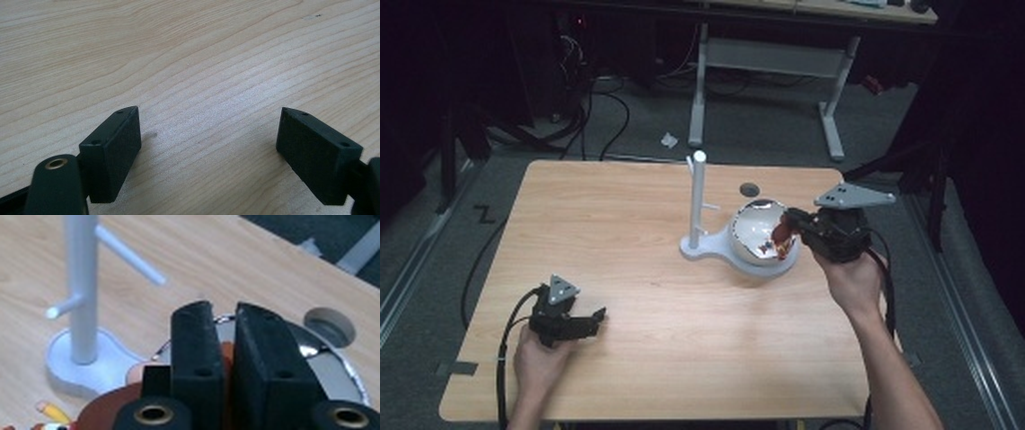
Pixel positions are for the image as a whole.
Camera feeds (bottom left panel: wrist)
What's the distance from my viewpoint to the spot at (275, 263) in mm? 486
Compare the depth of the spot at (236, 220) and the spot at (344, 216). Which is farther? spot at (344, 216)
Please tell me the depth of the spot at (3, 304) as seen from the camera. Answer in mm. 401
